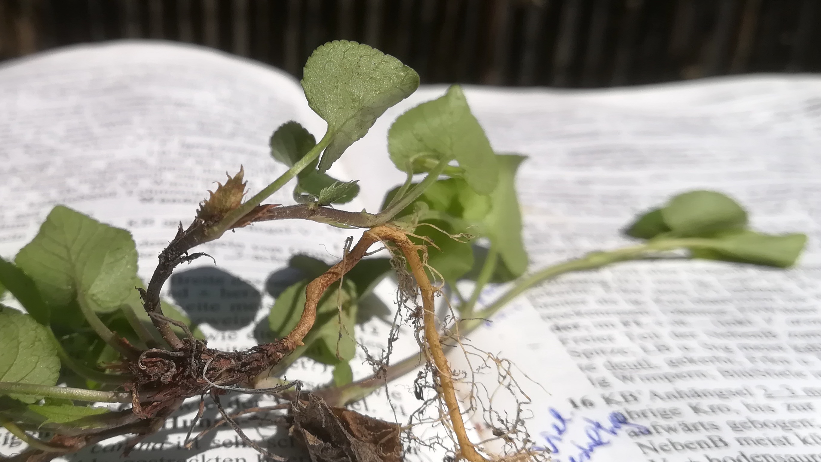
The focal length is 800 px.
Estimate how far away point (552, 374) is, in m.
0.12
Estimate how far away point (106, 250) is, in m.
0.10
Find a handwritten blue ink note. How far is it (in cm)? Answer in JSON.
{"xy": [584, 446], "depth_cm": 11.0}
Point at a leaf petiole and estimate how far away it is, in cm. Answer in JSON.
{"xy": [53, 391], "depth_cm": 9.0}
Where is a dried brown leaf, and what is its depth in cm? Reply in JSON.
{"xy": [345, 442], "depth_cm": 9.7}
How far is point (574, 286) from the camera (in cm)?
14.7
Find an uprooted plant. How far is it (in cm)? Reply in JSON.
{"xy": [310, 320], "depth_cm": 9.5}
